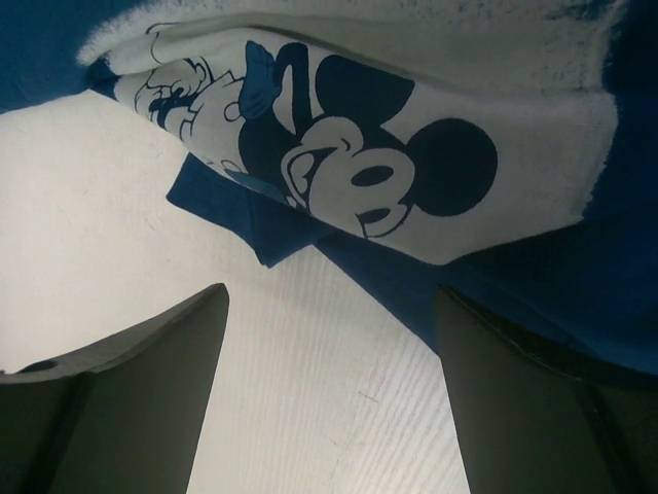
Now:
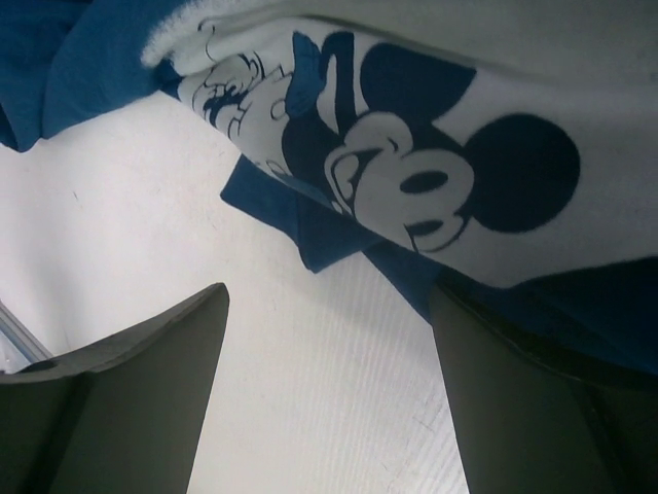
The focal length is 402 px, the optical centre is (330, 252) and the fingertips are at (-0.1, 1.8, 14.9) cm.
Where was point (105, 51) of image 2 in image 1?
[29, 47]
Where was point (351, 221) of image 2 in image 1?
[304, 215]
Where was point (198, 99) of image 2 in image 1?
[142, 100]
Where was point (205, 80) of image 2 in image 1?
[146, 81]
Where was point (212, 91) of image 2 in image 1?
[157, 92]
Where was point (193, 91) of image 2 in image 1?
[135, 91]
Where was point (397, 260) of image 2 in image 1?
[344, 248]
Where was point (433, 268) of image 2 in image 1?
[380, 251]
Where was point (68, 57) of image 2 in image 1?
out of view
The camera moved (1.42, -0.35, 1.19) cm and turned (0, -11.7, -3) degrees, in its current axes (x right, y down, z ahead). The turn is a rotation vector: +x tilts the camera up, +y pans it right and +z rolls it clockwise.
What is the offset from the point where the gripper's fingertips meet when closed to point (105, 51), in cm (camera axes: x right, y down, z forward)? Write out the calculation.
Match in image 1: (29, 47)
Lens distortion: small
Without the rotation = (29, 47) rotated by (0, 11.7, 3) degrees = (151, 59)
Disparity in x = 151 - 105 = 46 px
Pixels from centre = 151 - 330 = -179 px
Depth = (focal length · move right - pixels from centre · move ahead) / disparity = (402 · 1.42 - (-179) · 1.19) / 46 = (570.84 - (-213.01)) / 46 = 783.85 / 46 = 17.0 cm
Right of the camera = (x - centre x) · depth / focal length = (105 - 330) · 17.0 / 402 = -9.5 cm
Down from the camera = (y - centre y) · depth / focal length = (51 - 252) · 17.0 / 402 = -8.5 cm
Offset = (right, down, depth) - fingertips = (-9.5, -8.5, 17.0) - (-0.1, 1.8, 14.9) = (-9.4, -10.3, 2.1) cm
Would the fingertips close on that exact spot? no
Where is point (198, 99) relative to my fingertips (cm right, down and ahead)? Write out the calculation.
Match in image 1: (142, 100)
Lens distortion: small
Without the rotation = (142, 100) rotated by (0, 11.7, 3) degrees = (242, 103)
Disparity in x = 242 - 198 = 44 px
Pixels from centre = 242 - 330 = -88 px
Depth = (focal length · move right - pixels from centre · move ahead) / disparity = (402 · 1.42 - (-88) · 1.19) / 44 = (570.84 - (-104.72)) / 44 = 675.56 / 44 = 15.4 cm
Right of the camera = (x - centre x) · depth / focal length = (198 - 330) · 15.4 / 402 = -5.1 cm
Down from the camera = (y - centre y) · depth / focal length = (99 - 252) · 15.4 / 402 = -5.9 cm
Offset = (right, down, depth) - fingertips = (-5.1, -5.9, 15.4) - (-0.1, 1.8, 14.9) = (-5.0, -7.7, 0.5) cm
Would the fingertips close on that exact spot? no
